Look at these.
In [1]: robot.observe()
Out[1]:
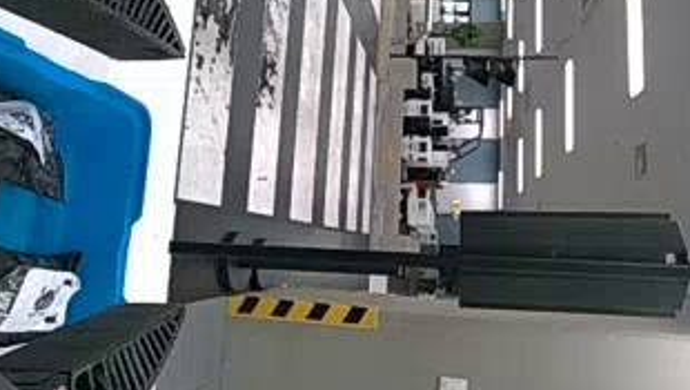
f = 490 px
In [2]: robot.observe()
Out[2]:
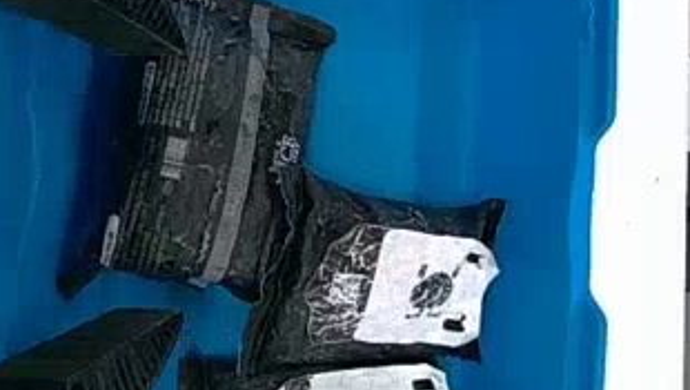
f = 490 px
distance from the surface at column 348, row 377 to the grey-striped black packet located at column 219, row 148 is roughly 0.1 m
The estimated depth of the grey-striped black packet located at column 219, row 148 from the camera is 0.2 m.
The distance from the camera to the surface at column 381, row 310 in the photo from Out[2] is 0.2 m.
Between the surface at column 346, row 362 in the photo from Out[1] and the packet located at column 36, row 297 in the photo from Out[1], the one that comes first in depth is the packet located at column 36, row 297 in the photo from Out[1].
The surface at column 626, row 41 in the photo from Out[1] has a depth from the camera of 4.1 m.
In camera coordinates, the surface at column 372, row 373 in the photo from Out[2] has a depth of 0.2 m.
